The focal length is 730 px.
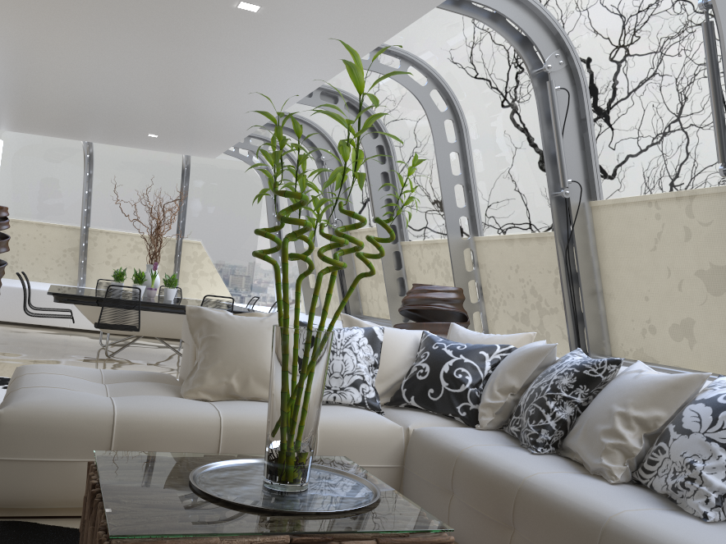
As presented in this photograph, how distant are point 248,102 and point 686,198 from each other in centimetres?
445

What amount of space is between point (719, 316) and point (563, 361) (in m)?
1.53

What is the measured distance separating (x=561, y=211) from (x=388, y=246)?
10.1ft

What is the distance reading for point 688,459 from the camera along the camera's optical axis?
2.43 m

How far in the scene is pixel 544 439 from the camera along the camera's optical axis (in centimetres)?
309

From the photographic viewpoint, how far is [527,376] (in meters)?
3.51

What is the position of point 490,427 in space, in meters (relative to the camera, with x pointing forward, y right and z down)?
(3.52, 0.62, 0.75)

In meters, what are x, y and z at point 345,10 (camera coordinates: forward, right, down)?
(4.71, -0.11, -1.69)

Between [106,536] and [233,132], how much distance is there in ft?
24.5

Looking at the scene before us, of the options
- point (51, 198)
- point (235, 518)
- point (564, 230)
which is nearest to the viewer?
point (235, 518)

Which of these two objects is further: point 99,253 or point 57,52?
point 99,253

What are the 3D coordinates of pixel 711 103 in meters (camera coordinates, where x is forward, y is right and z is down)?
(3.86, 1.84, -0.89)

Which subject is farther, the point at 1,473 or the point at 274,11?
the point at 274,11

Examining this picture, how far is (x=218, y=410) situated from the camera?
3.32 m

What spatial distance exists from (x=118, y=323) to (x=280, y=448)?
6.67m

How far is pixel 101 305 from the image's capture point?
7915 mm

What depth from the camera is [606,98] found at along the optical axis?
4.95m

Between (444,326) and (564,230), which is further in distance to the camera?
(444,326)

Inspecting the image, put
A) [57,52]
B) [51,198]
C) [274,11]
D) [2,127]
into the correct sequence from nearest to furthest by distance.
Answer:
[274,11], [57,52], [2,127], [51,198]

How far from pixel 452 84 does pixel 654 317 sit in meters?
2.79

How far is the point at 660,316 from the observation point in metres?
4.75

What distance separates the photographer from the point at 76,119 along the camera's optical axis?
9119 mm

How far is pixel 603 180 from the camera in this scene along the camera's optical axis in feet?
16.8
